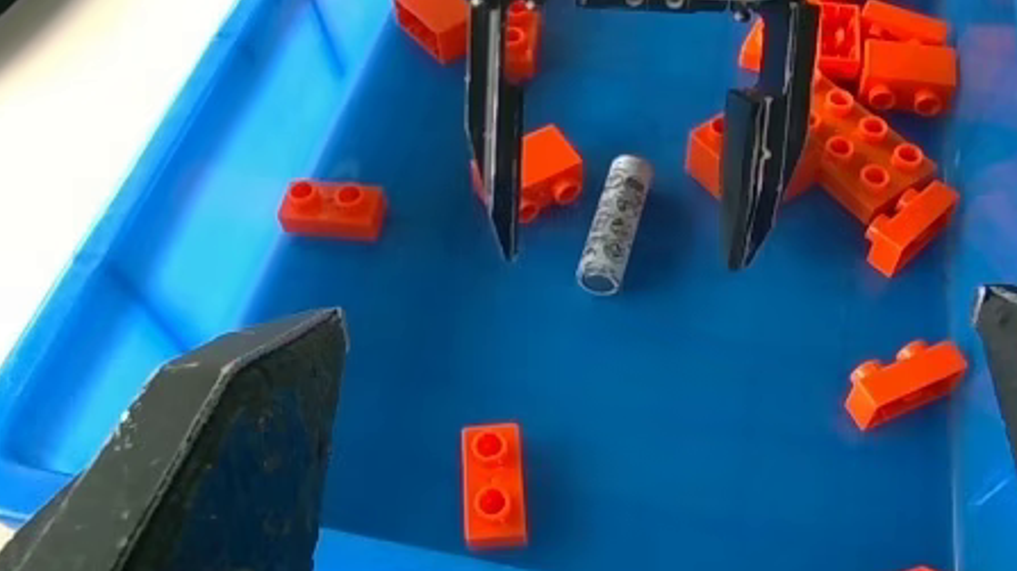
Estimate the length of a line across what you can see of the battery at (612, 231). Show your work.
True size: about 4.4 cm
Edges: (594, 294), (635, 154)
Apparent size = sqrt((635 - 594)^2 + (294 - 154)^2) = 146 px
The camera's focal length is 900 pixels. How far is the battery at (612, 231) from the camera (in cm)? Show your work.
Depth = focal length * true size / apparent size = 900 * 4.4 / 146 = 27.1 cm
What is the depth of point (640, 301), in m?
0.255
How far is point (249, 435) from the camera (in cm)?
7.2
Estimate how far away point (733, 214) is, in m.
0.241
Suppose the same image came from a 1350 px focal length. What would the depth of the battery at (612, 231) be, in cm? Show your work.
Depth = focal length * true size / apparent size = 1350 * 4.4 / 146 = 40.7 cm
